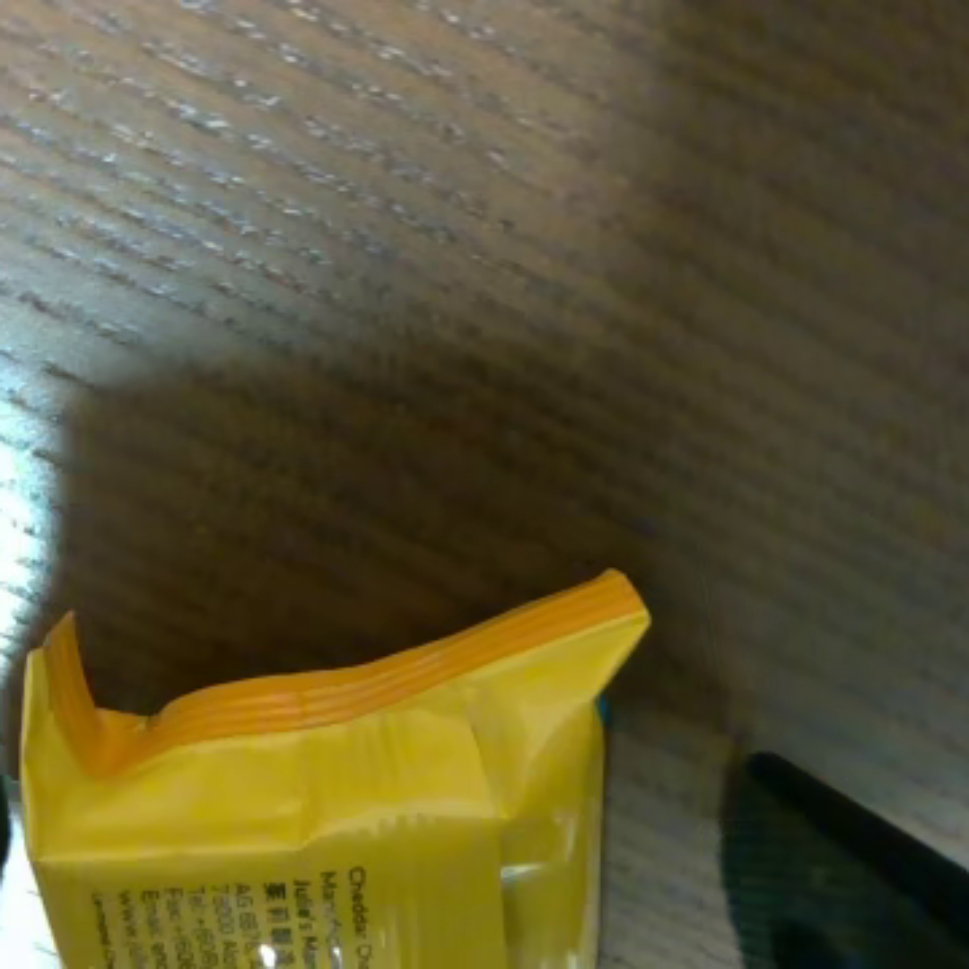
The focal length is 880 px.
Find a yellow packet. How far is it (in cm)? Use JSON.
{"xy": [337, 819], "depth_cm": 7.1}
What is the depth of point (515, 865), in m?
0.07
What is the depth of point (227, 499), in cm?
9.0
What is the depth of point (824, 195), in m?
0.08
